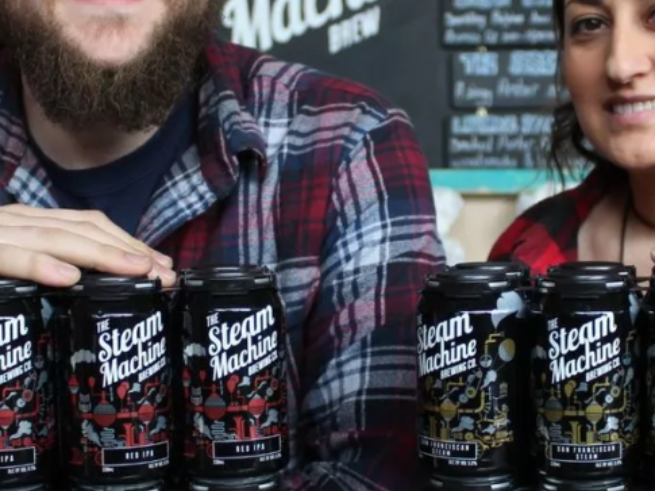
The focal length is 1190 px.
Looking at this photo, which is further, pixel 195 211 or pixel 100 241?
pixel 195 211

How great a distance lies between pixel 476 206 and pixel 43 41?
179 centimetres

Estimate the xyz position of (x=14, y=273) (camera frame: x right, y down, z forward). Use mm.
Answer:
(-228, 21, 881)

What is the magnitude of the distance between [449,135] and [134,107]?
168 cm

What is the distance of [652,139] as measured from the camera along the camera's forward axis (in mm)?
1356

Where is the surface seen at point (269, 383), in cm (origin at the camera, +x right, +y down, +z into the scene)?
(-4, 9, 83)

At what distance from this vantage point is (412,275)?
1.25m

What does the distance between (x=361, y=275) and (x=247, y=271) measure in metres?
0.44

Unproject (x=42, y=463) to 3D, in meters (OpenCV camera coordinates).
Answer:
(-0.19, 0.15, 0.82)

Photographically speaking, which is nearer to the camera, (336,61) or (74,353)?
(74,353)

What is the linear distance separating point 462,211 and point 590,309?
2.14 metres

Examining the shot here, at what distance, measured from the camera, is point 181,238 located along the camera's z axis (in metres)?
1.33

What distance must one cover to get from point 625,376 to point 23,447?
0.41 meters

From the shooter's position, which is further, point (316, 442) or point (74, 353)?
point (316, 442)

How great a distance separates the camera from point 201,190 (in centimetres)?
132

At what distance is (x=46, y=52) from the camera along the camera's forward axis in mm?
1293

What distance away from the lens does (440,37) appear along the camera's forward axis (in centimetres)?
292

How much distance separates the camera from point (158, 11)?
1.31m

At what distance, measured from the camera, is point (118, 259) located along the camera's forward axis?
34.8 inches

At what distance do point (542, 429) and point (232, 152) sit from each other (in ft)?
2.01

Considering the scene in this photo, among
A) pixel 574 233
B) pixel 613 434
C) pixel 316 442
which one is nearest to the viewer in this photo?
pixel 613 434

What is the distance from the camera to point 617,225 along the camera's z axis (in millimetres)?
1526

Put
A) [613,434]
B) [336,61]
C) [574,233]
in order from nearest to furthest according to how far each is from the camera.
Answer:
[613,434] → [574,233] → [336,61]
